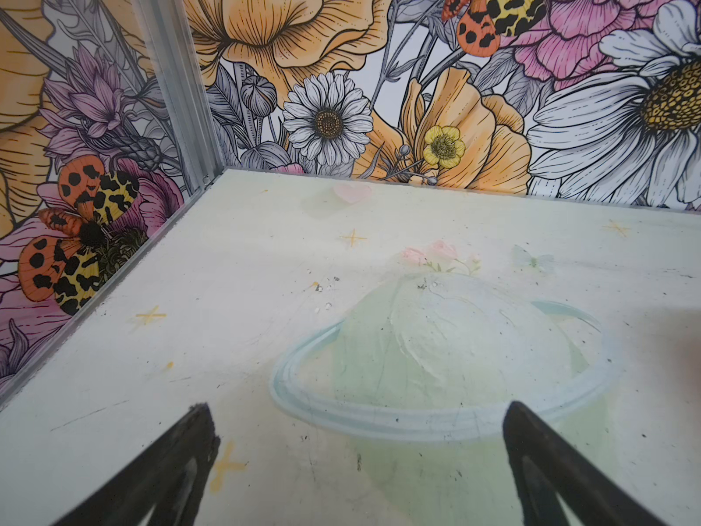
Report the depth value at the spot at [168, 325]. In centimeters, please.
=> about 25.6cm
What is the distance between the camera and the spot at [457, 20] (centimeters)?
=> about 33.8cm
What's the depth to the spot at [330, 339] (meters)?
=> about 0.243m
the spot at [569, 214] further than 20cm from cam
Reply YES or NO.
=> YES
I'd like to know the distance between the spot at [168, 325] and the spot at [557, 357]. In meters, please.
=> about 0.319m
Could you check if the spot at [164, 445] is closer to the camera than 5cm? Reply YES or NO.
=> NO
